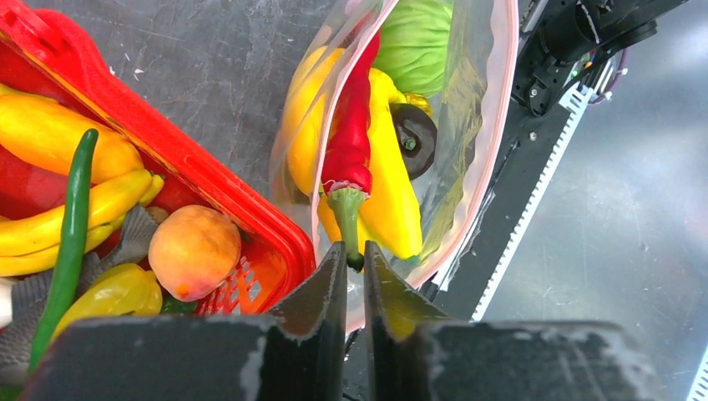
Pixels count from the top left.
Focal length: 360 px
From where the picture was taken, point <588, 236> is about 473 millimetres away.
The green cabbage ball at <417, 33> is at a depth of 248 millimetres.
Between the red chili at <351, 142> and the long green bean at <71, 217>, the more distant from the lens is the long green bean.
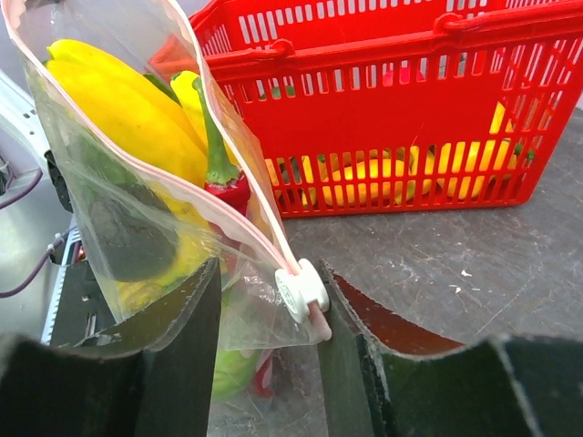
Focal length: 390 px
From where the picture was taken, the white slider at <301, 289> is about 127 millimetres away.
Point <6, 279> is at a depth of 545 millimetres.
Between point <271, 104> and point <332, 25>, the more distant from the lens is point <332, 25>.
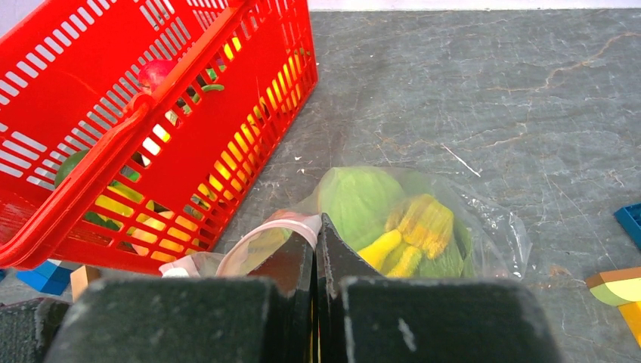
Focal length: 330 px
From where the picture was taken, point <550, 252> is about 358 millimetres away.
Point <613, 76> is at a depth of 443 millimetres.
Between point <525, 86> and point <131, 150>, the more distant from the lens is point <525, 86>.
